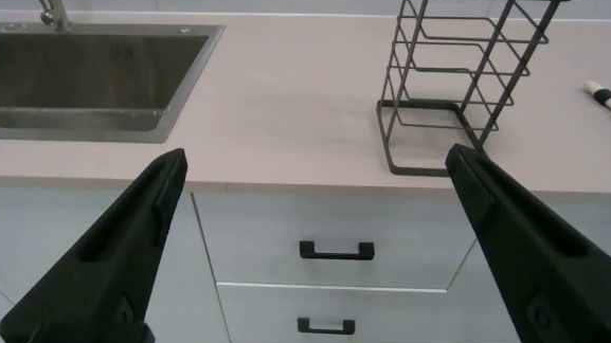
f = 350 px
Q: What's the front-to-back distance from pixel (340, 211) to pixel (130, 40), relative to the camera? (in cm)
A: 27.4 cm more distance.
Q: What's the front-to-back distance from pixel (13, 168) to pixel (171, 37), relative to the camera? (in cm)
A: 31.3 cm more distance.
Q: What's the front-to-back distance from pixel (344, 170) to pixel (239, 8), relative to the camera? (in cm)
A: 41.5 cm more distance.
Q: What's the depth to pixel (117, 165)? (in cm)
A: 39.8 cm.
